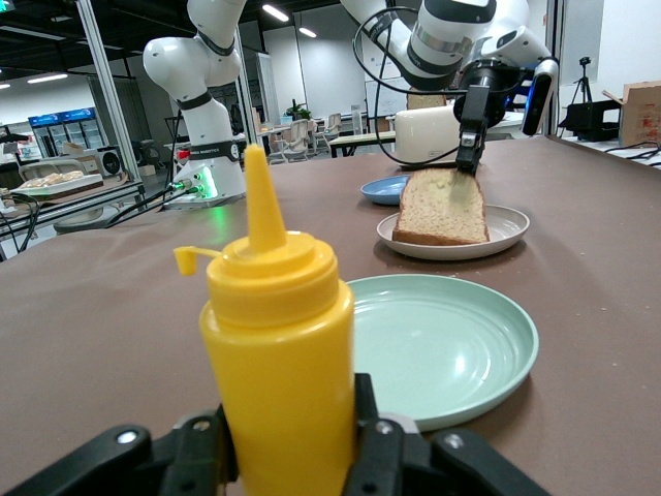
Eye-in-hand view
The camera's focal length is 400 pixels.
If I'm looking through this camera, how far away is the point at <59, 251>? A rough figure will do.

76 cm.

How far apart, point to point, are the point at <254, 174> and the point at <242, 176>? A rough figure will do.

104 cm.

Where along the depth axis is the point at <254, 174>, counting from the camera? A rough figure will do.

10 cm.

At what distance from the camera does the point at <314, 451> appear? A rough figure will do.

11 cm.

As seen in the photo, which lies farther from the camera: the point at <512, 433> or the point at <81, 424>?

The point at <81, 424>.

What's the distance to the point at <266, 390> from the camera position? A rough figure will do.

10 cm.

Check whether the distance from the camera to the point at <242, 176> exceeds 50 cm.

Yes.

